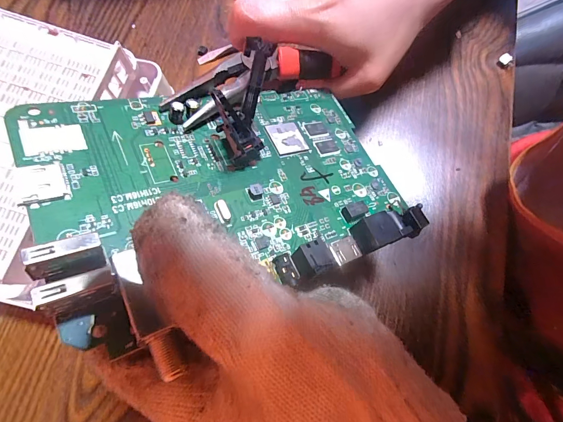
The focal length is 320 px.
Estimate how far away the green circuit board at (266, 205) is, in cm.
14.2
